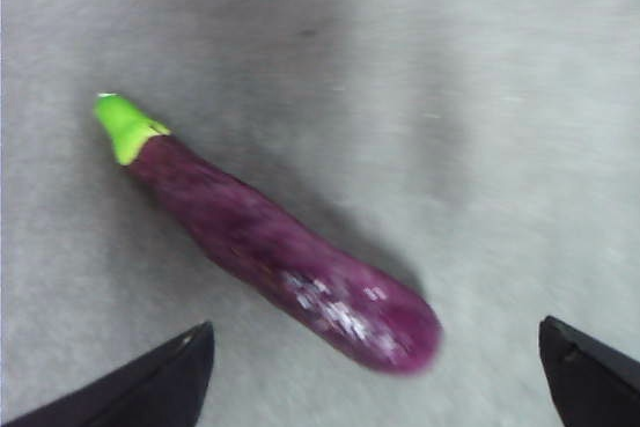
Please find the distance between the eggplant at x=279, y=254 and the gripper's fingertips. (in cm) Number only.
8.5
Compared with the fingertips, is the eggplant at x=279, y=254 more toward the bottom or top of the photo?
top
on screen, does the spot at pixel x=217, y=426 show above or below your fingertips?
below
